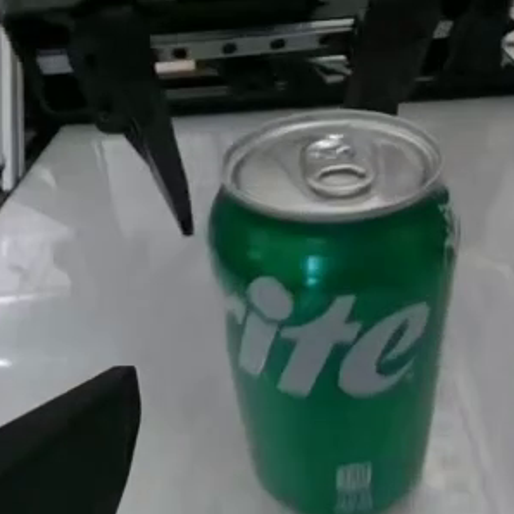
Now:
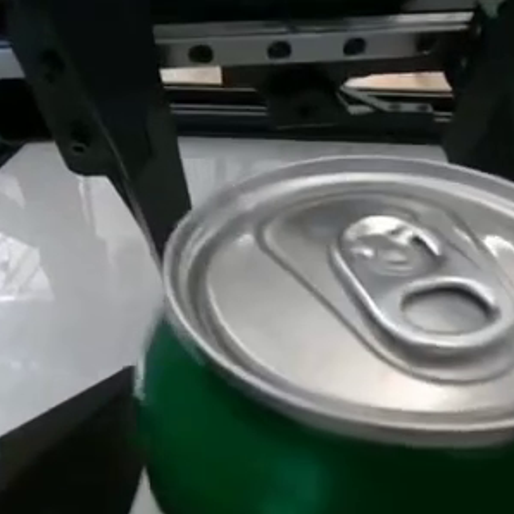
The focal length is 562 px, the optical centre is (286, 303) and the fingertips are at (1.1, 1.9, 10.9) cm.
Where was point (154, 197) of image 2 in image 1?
[160, 151]
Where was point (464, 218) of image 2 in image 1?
[365, 135]
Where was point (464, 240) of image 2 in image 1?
[363, 144]
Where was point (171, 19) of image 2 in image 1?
[163, 31]
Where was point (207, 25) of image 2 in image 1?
[184, 34]
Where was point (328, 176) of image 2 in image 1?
[295, 126]
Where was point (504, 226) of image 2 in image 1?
[384, 136]
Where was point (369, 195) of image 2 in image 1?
[316, 132]
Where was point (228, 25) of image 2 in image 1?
[198, 33]
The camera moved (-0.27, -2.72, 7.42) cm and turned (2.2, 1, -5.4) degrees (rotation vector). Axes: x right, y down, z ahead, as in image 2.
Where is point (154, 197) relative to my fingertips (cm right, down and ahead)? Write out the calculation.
Match in image 1: (160, 151)
Lens distortion: small
Corrected for the turn = (160, 151) rotated by (-2.2, -1, 5.4) degrees = (165, 162)
Disparity in y = 162 − 197 = -35 px
Pixels from centre = 162 − 303 = -141 px
Depth = (focal length × move down − pixels from centre × move ahead) / disparity = (562 × (-2.72) − (-141) × 7.42) / (-35) = (-1528.64 − (-1046.22)) / (-35) = -482.42 / (-35) = 13.8 cm
Right of the camera = (x − centre x) × depth / focal length = (154 − 286) × 13.8 / 562 = -3.2 cm
Down from the camera = (y − centre y) × depth / focal length = (197 − 303) × 13.8 / 562 = -2.6 cm
Offset = (right, down, depth) − fingertips = (-3.2, -2.6, 13.8) − (1.1, 1.9, 10.9) = (-4.3, -4.5, 2.9) cm
Between the fingers? no
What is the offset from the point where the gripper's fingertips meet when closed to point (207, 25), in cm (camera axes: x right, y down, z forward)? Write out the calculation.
Match in image 1: (184, 34)
Lens distortion: small
Corrected for the turn = (184, 34) rotated by (-2.2, -1, 5.4) degrees = (200, 51)
Disparity in y = 51 − 25 = 26 px
Pixels from centre = 51 − 303 = -252 px
Depth = (focal length × move down − pixels from centre × move ahead) / disparity = (562 × (-2.72) − (-252) × 7.42) / 26 = (-1528.64 − (-1869.84)) / 26 = 341.2 / 26 = 13.1 cm
Right of the camera = (x − centre x) × depth / focal length = (207 − 286) × 13.1 / 562 = -1.8 cm
Down from the camera = (y − centre y) × depth / focal length = (25 − 303) × 13.1 / 562 = -6.5 cm
Offset = (right, down, depth) − fingertips = (-1.8, -6.5, 13.1) − (1.1, 1.9, 10.9) = (-2.9, -8.4, 2.2) cm
Between the fingers? no
